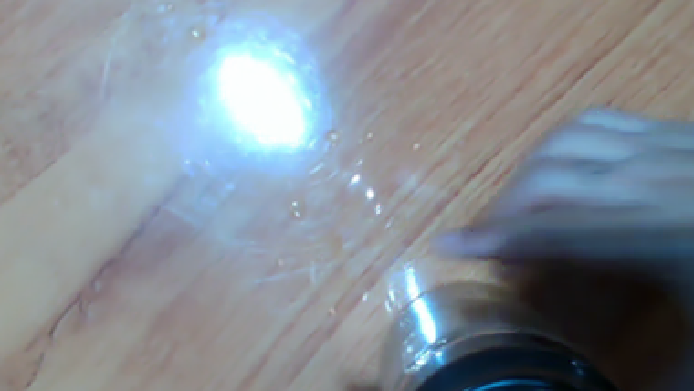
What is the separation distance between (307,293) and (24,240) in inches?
4.08

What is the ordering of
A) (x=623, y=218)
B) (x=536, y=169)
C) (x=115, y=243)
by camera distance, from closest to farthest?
(x=623, y=218), (x=536, y=169), (x=115, y=243)

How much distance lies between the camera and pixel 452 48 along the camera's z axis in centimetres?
29.6

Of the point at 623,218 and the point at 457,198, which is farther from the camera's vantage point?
the point at 457,198

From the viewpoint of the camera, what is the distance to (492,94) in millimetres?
296

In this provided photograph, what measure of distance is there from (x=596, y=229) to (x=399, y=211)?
0.07 metres

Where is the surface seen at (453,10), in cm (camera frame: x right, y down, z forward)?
(3.8, -6.5, 29.6)

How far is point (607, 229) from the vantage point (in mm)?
260

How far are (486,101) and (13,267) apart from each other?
181 millimetres

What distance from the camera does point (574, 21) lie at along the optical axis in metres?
0.29

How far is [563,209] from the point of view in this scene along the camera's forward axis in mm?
269

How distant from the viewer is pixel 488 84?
0.30 m

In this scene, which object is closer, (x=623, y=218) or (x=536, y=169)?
(x=623, y=218)

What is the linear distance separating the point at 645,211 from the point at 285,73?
0.13 meters

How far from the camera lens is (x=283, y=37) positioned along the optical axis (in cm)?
29.7

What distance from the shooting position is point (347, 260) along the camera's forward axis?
0.30 m

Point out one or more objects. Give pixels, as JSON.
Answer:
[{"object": "jar", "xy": [452, 322]}]

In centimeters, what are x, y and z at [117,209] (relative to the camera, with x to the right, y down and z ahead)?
(-8.3, 0.5, 30.0)
